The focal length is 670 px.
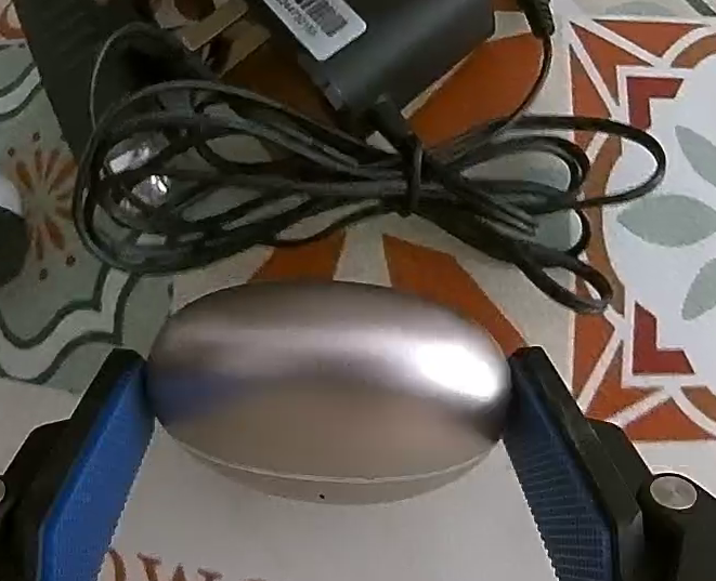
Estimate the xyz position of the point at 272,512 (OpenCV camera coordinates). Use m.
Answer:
(-0.019, 0.052, 0.150)

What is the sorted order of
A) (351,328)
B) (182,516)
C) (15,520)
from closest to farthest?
(15,520)
(351,328)
(182,516)

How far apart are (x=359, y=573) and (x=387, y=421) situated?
6.3 centimetres

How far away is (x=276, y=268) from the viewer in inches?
6.06

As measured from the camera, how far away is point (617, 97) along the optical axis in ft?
0.464

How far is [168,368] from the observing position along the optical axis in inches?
4.21

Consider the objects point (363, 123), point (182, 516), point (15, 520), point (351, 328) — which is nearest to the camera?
point (15, 520)

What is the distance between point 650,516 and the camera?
0.248 feet

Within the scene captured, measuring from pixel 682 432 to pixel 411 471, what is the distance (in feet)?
0.227

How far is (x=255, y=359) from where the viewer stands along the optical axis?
0.339 ft

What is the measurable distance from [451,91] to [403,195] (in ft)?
0.126

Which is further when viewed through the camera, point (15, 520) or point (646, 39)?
point (646, 39)

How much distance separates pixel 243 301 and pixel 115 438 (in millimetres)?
31

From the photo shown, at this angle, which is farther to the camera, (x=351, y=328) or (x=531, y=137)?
(x=531, y=137)

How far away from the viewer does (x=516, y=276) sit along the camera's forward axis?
0.143 meters

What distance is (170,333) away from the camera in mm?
109

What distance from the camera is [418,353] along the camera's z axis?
0.336ft

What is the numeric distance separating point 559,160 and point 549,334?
1.48 inches

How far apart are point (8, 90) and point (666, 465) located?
20.5 cm

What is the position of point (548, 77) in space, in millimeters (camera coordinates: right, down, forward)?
(45, -48, 145)

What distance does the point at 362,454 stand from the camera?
103mm

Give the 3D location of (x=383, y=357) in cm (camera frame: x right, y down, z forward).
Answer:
(0.4, 1.0, 10.2)

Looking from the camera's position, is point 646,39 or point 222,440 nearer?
point 222,440
